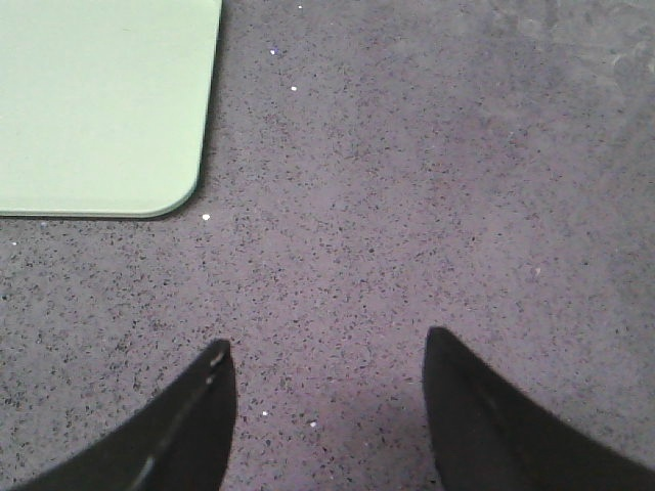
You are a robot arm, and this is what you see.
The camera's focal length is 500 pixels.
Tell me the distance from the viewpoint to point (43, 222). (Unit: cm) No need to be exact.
34 cm
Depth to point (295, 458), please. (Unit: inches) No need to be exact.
11 in
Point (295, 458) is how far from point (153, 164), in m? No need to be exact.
0.23 m
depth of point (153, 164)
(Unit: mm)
371 mm
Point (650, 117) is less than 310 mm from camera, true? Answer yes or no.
no
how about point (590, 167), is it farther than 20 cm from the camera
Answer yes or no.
yes
